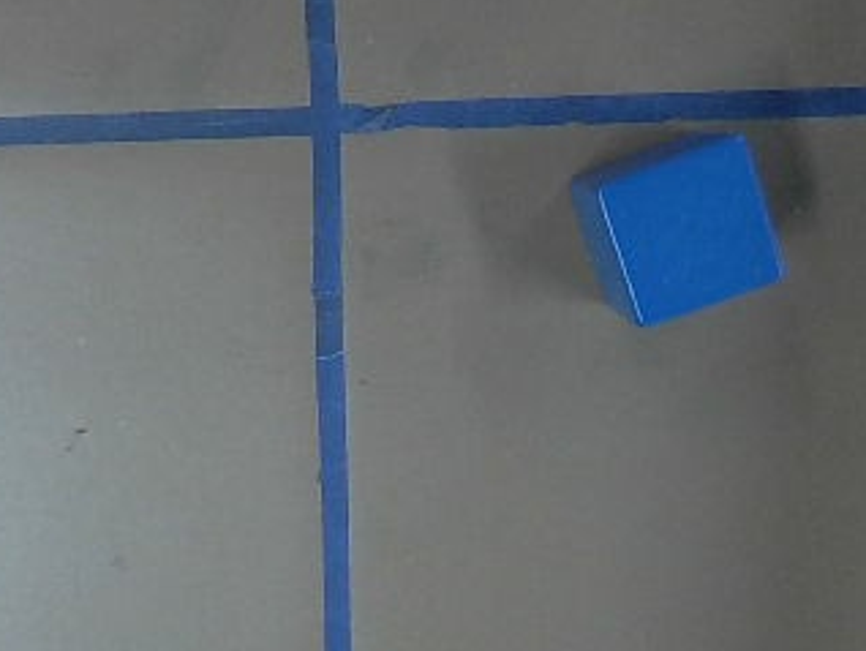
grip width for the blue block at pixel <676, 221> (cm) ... 5.6
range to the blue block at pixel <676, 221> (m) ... 0.400
